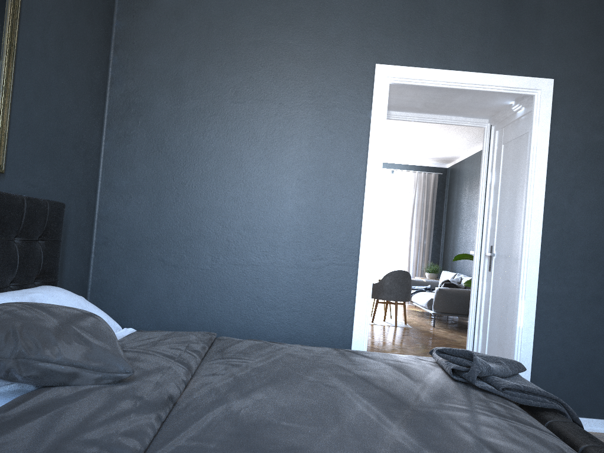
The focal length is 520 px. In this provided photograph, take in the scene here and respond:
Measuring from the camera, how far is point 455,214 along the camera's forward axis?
1024 centimetres

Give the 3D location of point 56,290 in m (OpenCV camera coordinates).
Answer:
(-1.05, 0.24, 2.24)

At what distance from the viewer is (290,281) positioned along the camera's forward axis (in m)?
3.45

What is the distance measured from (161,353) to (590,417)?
298 cm

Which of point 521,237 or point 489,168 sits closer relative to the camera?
point 521,237

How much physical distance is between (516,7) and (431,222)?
765 centimetres

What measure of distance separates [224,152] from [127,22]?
1.09 meters

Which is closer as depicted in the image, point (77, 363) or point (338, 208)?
point (77, 363)

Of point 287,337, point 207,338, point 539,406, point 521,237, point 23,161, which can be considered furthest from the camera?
point 521,237

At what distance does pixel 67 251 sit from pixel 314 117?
175cm

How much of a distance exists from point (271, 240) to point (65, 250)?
1246 millimetres

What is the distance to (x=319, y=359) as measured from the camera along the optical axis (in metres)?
2.00

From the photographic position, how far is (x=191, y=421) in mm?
1269

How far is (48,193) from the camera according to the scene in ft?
9.25

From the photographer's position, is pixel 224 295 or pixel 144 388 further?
pixel 224 295

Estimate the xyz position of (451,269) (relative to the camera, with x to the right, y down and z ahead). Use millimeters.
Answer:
(2915, 671, 10195)

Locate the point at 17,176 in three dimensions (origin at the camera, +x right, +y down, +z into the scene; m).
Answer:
(-1.36, -0.28, 2.51)

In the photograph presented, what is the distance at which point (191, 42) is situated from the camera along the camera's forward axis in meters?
3.48

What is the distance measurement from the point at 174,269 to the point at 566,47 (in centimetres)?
299

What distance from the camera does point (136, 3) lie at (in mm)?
3489

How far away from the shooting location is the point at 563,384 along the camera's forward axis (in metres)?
3.43

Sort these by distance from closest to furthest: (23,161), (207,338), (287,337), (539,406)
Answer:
(539,406) < (207,338) < (23,161) < (287,337)

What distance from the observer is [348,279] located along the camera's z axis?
345cm
